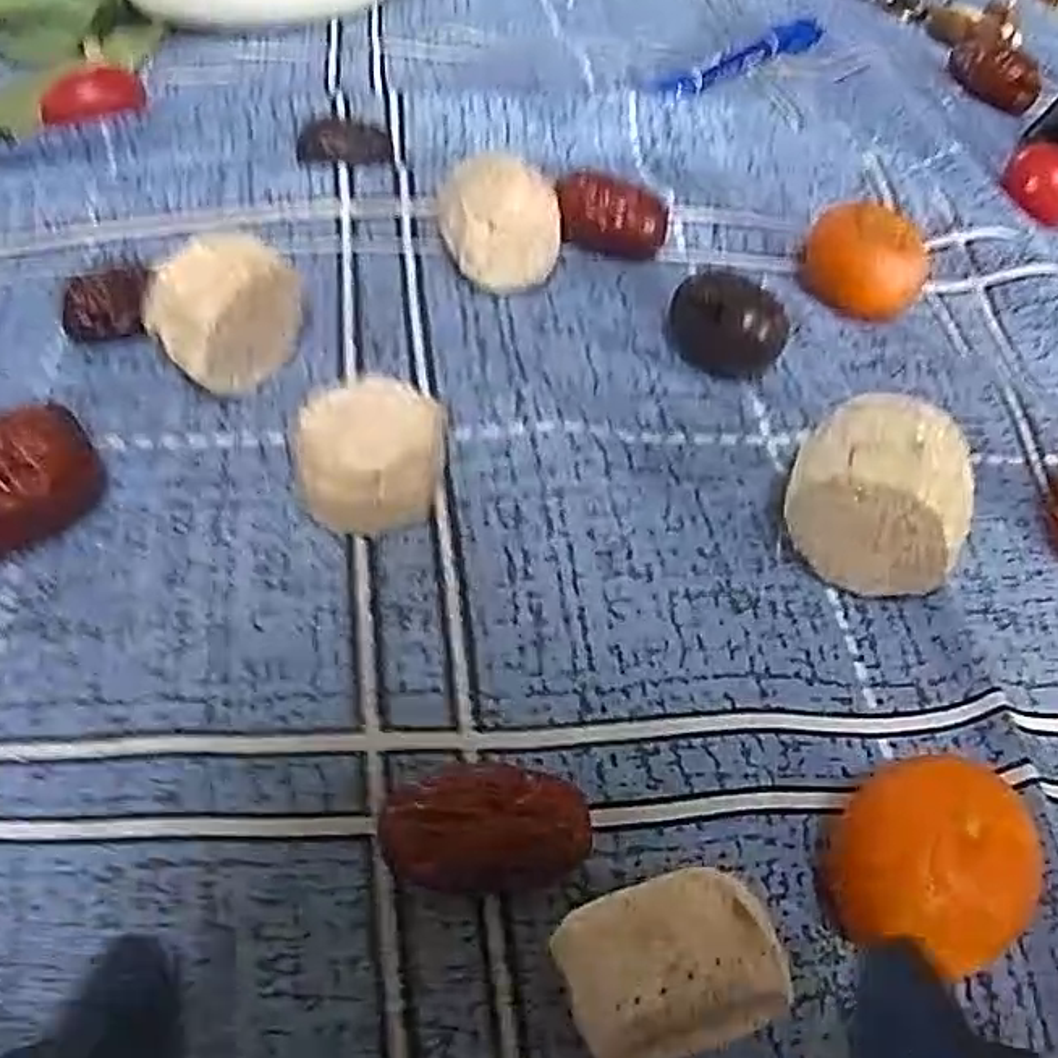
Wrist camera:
Q: Taking the red date seen at (486, 827) as the reference point, is the mandarin seen at (932, 863) to the right or to the left in the picture?
A: right
Q: Quick check: is the red date seen at (486, 827) narrow enough for fingers that open to 0.8 centimetres? Return a boolean.
A: false
